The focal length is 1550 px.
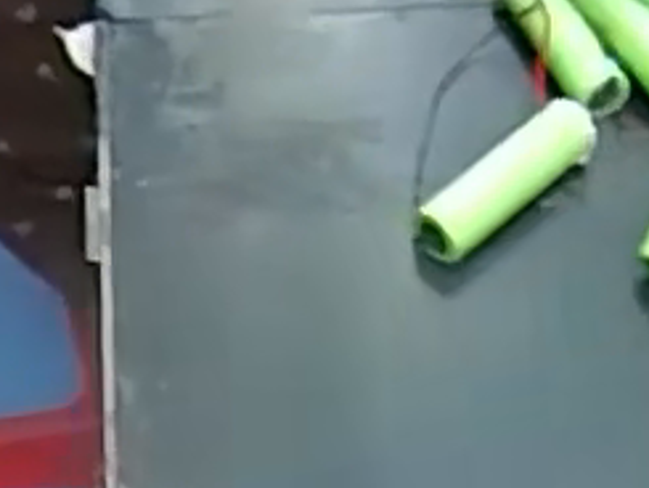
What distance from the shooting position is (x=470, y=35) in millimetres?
399

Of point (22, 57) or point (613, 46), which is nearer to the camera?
point (613, 46)

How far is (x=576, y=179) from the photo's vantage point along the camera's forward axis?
14.47 inches

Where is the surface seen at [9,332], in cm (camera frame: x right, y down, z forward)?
(-27.6, 7.8, 137.9)

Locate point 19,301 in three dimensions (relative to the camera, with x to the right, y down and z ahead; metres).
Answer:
(-0.265, 0.050, 1.371)

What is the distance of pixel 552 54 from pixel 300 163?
0.219ft

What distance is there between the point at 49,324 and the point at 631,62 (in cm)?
106.0

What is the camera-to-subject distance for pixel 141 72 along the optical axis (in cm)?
39.0

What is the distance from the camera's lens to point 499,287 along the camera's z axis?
360 mm

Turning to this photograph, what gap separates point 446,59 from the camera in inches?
15.56

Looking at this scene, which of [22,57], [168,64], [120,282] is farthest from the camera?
[22,57]

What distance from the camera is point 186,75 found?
39.3cm

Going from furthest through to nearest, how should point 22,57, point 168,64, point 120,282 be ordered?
point 22,57 → point 168,64 → point 120,282

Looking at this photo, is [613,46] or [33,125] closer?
[613,46]

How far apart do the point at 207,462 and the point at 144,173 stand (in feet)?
0.250

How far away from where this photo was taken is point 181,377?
0.335m

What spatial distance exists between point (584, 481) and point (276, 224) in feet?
0.306

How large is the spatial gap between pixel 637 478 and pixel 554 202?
68mm

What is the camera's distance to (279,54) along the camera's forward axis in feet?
1.310

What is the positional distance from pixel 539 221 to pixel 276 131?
6.8cm

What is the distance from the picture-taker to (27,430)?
104.1cm

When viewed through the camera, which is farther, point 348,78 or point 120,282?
point 348,78

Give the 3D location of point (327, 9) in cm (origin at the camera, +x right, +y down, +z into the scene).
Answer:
(0.1, -6.1, 40.8)
